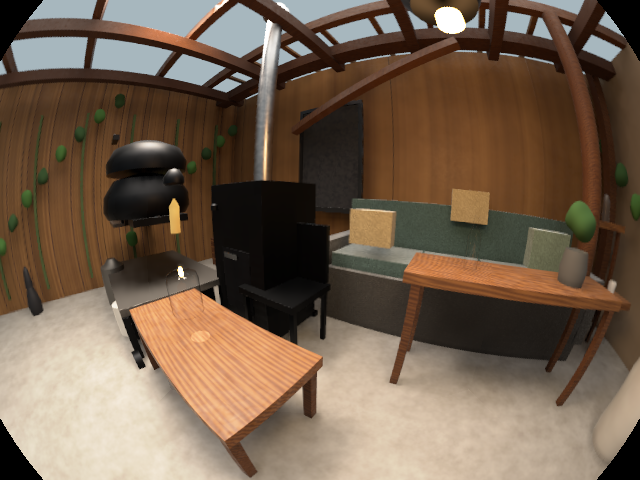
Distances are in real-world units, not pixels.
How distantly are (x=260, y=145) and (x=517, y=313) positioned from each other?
7.589ft

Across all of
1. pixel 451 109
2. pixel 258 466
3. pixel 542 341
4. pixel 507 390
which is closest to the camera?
pixel 258 466

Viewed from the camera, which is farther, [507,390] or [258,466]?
[507,390]

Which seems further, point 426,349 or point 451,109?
point 451,109

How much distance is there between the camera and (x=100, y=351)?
972mm

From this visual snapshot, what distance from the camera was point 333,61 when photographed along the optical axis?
2022mm

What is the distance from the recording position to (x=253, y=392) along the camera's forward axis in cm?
61.4

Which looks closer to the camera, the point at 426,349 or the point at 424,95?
the point at 426,349

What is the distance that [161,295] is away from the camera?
130.8 cm

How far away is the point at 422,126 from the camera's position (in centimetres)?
205.7

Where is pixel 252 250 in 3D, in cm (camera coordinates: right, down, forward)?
(-44.7, 7.0, 141.6)

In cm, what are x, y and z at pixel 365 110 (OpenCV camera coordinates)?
(56.3, -160.2, 236.9)

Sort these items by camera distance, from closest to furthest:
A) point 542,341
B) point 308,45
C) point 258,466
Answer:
point 258,466 < point 542,341 < point 308,45

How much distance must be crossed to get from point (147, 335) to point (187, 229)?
2846mm

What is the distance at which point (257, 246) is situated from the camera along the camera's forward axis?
54.38 inches

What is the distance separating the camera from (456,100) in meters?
1.768

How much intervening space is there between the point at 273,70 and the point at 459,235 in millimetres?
2191

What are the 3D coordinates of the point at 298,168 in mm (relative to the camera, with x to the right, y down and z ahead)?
(-308, -1026, 3044)

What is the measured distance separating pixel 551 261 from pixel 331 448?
1801 mm

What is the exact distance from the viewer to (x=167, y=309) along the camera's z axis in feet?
3.524

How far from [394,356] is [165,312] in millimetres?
1562

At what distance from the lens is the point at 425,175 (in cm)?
215.9

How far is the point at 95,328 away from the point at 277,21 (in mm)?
3330
